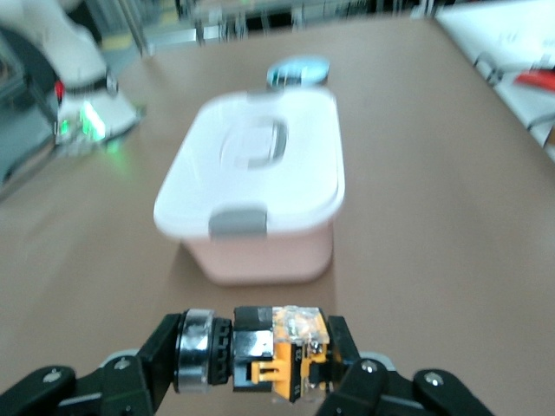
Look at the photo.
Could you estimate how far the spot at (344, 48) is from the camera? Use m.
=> I'd estimate 1.103 m.
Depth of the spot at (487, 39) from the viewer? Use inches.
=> Its depth is about 40.8 in.
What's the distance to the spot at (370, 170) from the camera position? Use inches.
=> I'd say 24.8 in.
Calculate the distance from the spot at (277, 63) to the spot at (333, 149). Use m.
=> 0.786 m or so.
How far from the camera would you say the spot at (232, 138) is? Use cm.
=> Its depth is about 50.8 cm.
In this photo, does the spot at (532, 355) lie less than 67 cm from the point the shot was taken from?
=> Yes.
